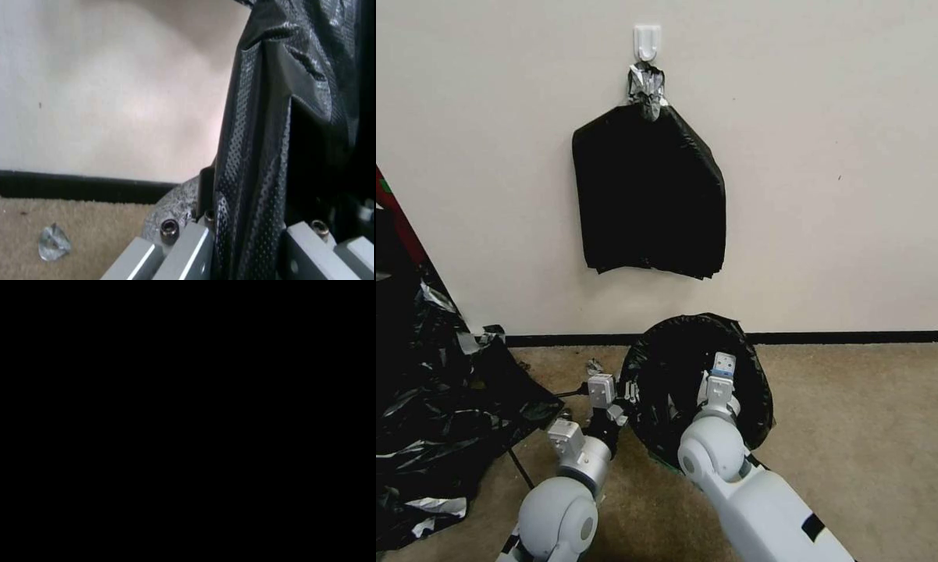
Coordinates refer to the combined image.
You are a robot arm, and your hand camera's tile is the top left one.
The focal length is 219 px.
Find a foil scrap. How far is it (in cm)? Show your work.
Location: (52, 242)
Endpoints: (44, 227), (59, 258)
Size in the image = √((59 − 44)² + (258 − 227)²) = 34 px
Actual size ≈ 6.1 cm
Distance = focal length × actual size / size in the image = 219 × 6.1 / 34 = 39.3 cm
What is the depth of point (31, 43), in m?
0.31
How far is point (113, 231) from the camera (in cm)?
45.4
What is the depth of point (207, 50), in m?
0.39
